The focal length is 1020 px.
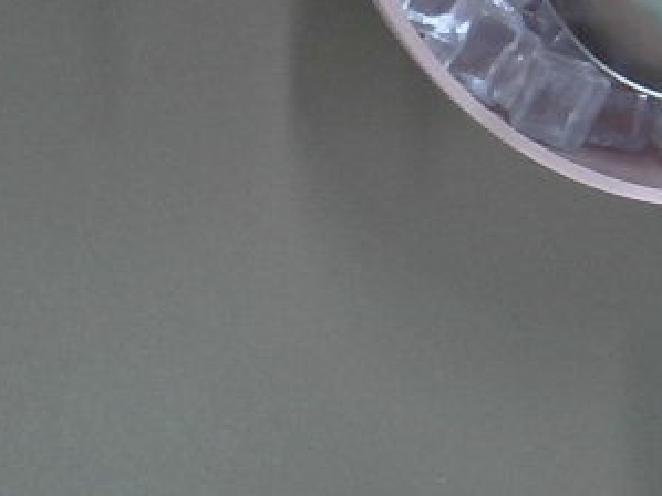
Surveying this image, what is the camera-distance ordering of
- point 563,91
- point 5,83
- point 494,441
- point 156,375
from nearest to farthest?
point 563,91
point 5,83
point 156,375
point 494,441

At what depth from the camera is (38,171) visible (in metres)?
0.318

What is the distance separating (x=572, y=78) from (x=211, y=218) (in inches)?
4.76

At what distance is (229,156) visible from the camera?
0.328 metres

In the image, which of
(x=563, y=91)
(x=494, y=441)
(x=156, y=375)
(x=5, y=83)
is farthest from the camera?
(x=494, y=441)

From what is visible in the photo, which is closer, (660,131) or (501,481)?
(660,131)

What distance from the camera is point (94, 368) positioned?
0.330 metres

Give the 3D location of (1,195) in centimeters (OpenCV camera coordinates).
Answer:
(-10.4, -1.6, 31.7)

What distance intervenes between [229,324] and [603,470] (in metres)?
0.140

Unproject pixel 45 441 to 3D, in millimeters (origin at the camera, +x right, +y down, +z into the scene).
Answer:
(-93, 63, 330)

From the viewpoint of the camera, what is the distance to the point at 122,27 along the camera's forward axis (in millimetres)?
317

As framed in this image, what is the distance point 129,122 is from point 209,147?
26 mm

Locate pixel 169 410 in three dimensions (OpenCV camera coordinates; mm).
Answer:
(-53, 54, 335)

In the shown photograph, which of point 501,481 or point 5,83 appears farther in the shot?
point 501,481

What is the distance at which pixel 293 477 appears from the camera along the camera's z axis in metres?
0.345

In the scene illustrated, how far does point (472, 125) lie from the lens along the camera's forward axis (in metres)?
0.339

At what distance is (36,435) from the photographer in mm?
329

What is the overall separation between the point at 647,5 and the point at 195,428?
0.623 ft

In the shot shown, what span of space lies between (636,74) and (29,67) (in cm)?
17.8

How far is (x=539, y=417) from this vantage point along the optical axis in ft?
1.171

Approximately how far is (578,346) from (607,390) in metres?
0.019

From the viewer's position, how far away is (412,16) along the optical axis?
269 millimetres
